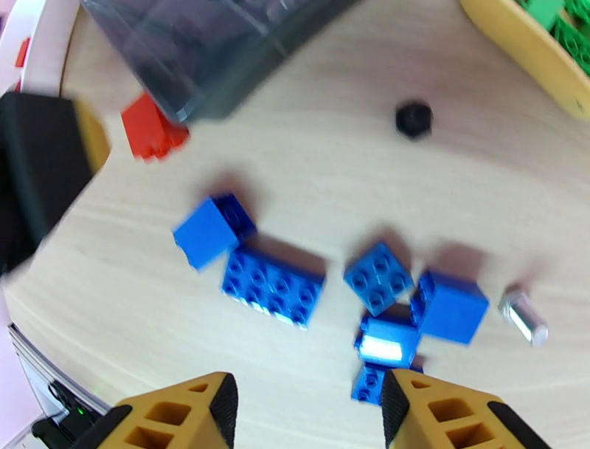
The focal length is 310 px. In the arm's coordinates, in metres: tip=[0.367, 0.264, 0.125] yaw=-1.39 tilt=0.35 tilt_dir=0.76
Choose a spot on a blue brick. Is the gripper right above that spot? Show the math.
Blue brick: pixel (377, 278)
Where the gripper would land: (343, 276)
Gap right in the picture ≈ 0.022 m
Gap up in the picture ≈ 0.006 m
Picture right, in the arm's axes = (cos(yaw), sin(yaw)) = (cos(-1.39), sin(-1.39)) = (0.180, -0.984)
Picture up, in the arm's axes = (-sin(yaw), cos(yaw)) = (0.984, 0.180)
Move = gap right * picture right + gap up * picture up = 0.022 * (0.180, -0.984) + 0.006 * (0.984, 0.180) = (0.010, -0.021) m
Goal = tip + move = (0.367, 0.264) + (0.010, -0.021) = (0.377, 0.243) m
Distance to move = sqrt(0.010^2 + (-0.021)^2) = 0.023 m
Lined up (within 0.02 m)? 0.023 >= 0.02, so no
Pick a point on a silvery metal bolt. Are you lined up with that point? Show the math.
Silvery metal bolt: pixel (515, 307)
Where the gripper would land: (343, 276)
Gap right in the picture ≈ 0.121 m
Gap up in the picture ≈ -0.016 m
Picture right, in the arm's axes = (cos(yaw), sin(yaw)) = (cos(-1.39), sin(-1.39)) = (0.180, -0.984)
Picture up, in the arm's axes = (-sin(yaw), cos(yaw)) = (0.984, 0.180)
Move = gap right * picture right + gap up * picture up = 0.121 * (0.180, -0.984) + (-0.016) * (0.984, 0.180) = (0.006, -0.122) m
Goal = tip + move = (0.367, 0.264) + (0.006, -0.122) = (0.373, 0.142) m
Distance to move = sqrt(0.006^2 + (-0.122)^2) = 0.122 m
Lined up (within 0.02 m)? 0.122 >= 0.02, so no
